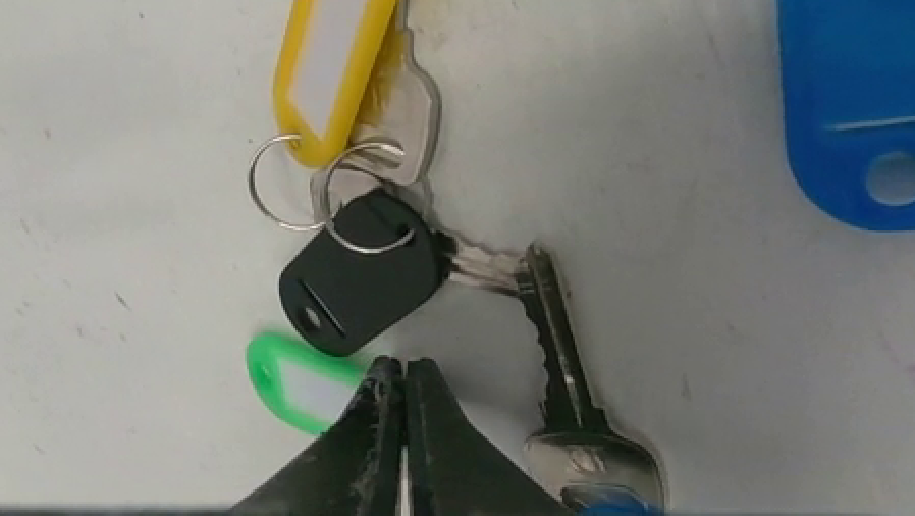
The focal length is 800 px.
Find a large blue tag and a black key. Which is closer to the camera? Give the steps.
Large blue tag: at (903, 19), depth ≈ 8.0 cm
Black key: at (341, 298), depth ≈ 15.2 cm
Comparison: 8.0 < 15.2
Closer: large blue tag
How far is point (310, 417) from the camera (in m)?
0.178
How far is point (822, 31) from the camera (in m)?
0.084
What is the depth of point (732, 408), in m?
0.114
